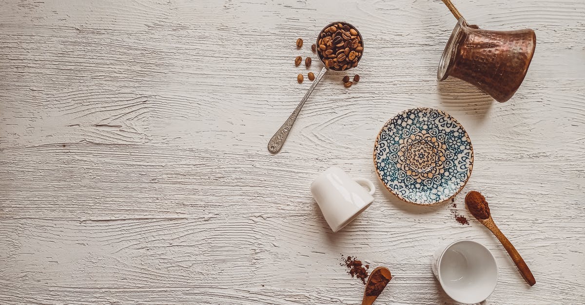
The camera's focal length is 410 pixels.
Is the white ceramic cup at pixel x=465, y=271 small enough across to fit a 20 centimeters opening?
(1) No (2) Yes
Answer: (2)
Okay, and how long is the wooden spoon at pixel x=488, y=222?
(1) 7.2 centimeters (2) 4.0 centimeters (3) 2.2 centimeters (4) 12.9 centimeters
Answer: (4)
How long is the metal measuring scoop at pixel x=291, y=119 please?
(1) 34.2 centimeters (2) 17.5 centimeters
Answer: (2)
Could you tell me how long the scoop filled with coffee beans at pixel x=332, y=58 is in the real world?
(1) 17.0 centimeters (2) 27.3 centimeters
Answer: (1)
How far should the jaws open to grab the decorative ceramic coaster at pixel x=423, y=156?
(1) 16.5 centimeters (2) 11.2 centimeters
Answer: (2)
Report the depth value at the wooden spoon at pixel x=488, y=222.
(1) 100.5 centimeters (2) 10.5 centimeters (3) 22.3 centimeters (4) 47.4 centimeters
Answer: (4)
